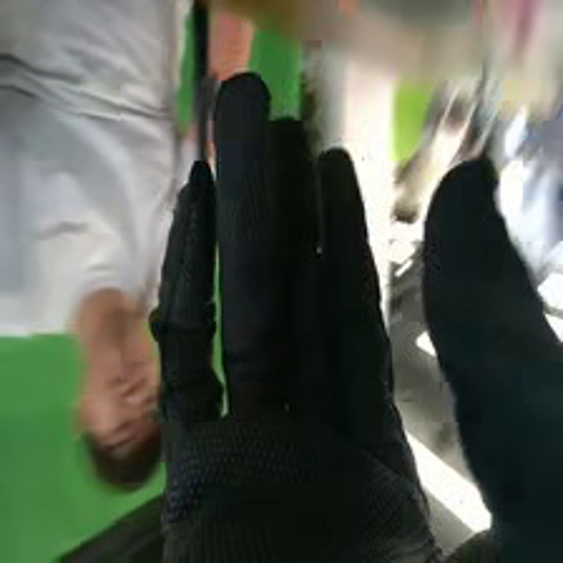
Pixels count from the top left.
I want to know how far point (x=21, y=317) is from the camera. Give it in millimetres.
549 mm.
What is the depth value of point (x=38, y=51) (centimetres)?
47.6 cm.
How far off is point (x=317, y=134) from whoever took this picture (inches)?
96.8 in.
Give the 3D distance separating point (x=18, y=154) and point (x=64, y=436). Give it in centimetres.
94.7 cm.
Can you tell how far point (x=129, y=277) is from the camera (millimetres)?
631 mm.
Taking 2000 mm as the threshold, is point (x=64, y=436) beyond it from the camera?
No.
